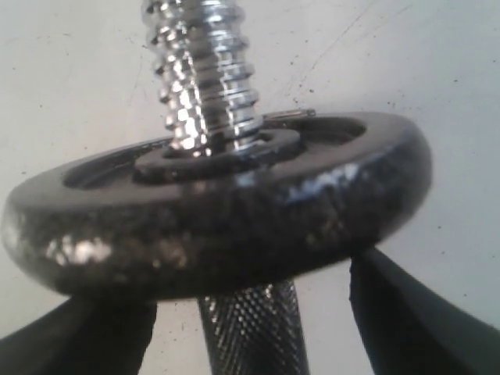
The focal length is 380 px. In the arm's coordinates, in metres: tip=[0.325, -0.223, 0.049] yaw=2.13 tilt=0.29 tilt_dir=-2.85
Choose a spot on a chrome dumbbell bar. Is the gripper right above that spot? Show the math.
Chrome dumbbell bar: at (250, 327)
Going straight down, the gripper lands at: (254, 272)
Gap right in the picture: about -0.004 m
Gap up in the picture: about -0.002 m
Picture right, in the arm's axes = (cos(yaw), sin(yaw)) = (cos(2.13), sin(2.13)) = (-0.531, 0.848)
Picture up, in the arm's axes = (-sin(yaw), cos(yaw)) = (-0.848, -0.531)
Move = gap right * picture right + gap up * picture up = -0.004 * (-0.531, 0.848) + (-0.002) * (-0.848, -0.531) = (0.004, -0.002) m
Target = tip + move = (0.325, -0.223) + (0.004, -0.002) = (0.329, -0.225) m
Distance to move = sqrt(0.004^2 + (-0.002)^2) = 0.004 m
Lined up (within 0.02 m)? 0.004 < 0.02, so yes
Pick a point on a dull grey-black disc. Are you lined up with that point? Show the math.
Dull grey-black disc: at (218, 226)
Going straight down, the gripper lands at: (254, 272)
Gap right in the picture: about -0.011 m
Gap up in the picture: about 0.030 m
Picture right, in the arm's axes = (cos(yaw), sin(yaw)) = (cos(2.13), sin(2.13)) = (-0.531, 0.848)
Picture up, in the arm's axes = (-sin(yaw), cos(yaw)) = (-0.848, -0.531)
Move = gap right * picture right + gap up * picture up = -0.011 * (-0.531, 0.848) + 0.030 * (-0.848, -0.531) = (-0.020, -0.025) m
Target = tip + move = (0.325, -0.223) + (-0.020, -0.025) = (0.305, -0.248) m
Distance to move = sqrt((-0.020)^2 + (-0.025)^2) = 0.032 m
Lined up (within 0.02 m)? 0.032 >= 0.02, so no
